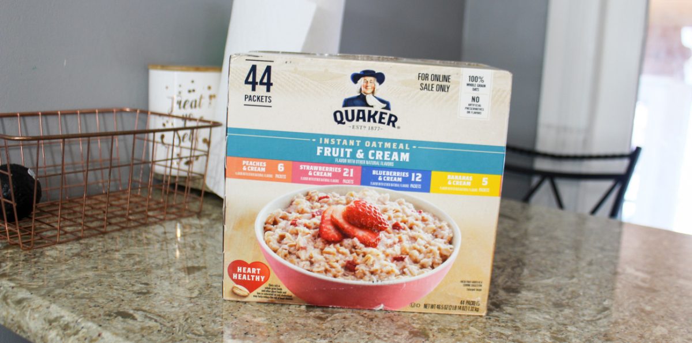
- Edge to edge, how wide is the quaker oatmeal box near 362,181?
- about 25.9 cm
